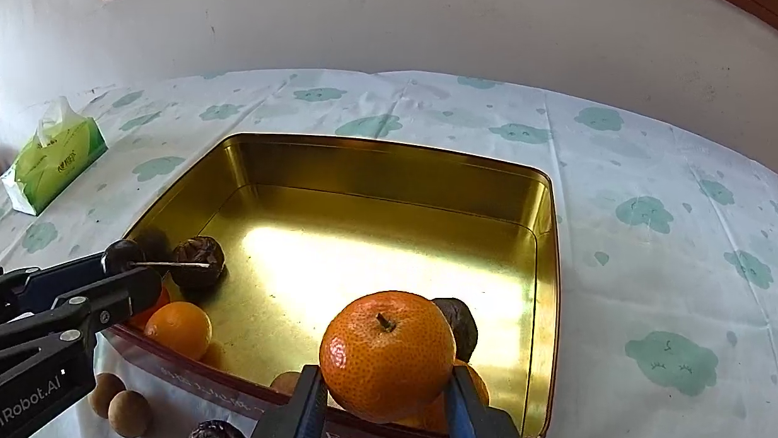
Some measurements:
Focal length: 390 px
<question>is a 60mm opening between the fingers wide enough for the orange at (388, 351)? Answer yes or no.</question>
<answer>yes</answer>
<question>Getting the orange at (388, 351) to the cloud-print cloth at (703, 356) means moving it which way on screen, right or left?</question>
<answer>right</answer>
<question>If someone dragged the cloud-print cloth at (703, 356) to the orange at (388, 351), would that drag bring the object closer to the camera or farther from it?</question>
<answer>closer</answer>
